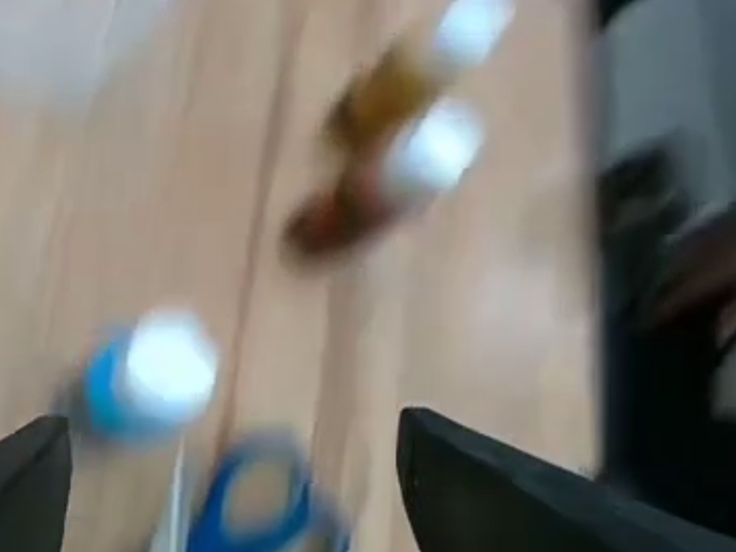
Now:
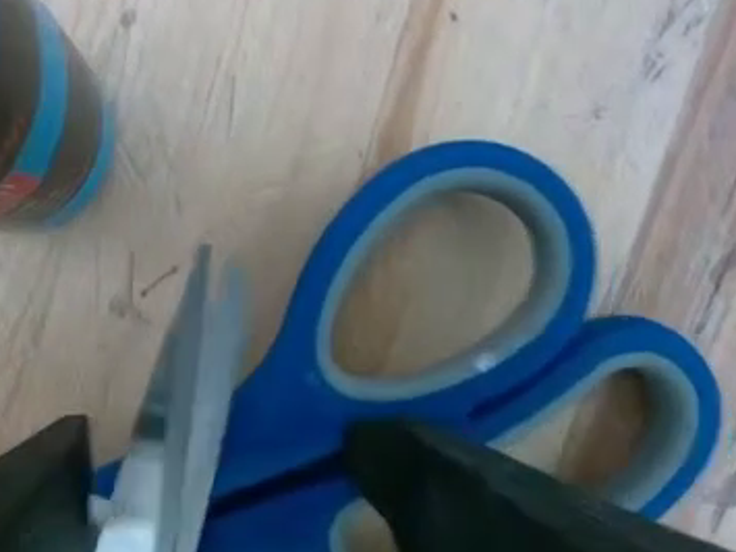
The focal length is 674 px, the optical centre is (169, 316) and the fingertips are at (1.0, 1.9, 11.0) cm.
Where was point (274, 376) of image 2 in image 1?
[206, 526]
